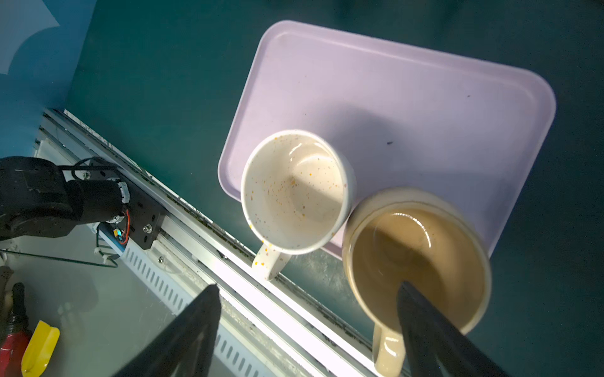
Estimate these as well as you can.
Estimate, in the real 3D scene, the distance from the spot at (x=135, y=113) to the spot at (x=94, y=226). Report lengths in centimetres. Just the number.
20.3

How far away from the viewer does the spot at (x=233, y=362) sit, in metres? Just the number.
0.295

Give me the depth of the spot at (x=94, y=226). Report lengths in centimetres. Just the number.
38.6

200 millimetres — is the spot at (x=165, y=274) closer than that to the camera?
No.

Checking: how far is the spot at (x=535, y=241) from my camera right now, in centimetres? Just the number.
19.3

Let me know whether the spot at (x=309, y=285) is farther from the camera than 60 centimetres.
No.

